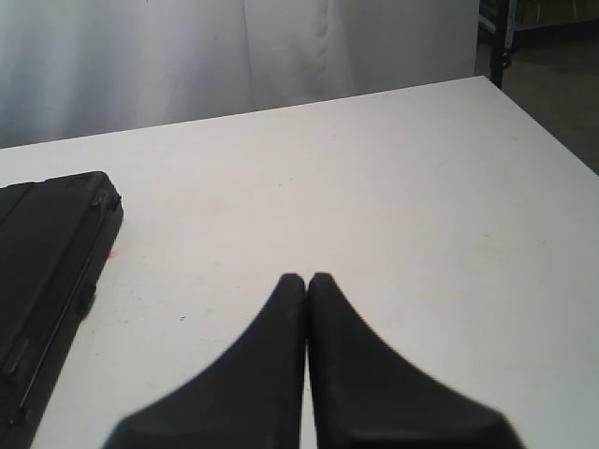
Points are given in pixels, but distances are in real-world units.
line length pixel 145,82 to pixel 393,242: 23 inches
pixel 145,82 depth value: 32 inches
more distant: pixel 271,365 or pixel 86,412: pixel 86,412
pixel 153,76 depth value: 31 inches
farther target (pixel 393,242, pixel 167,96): pixel 167,96
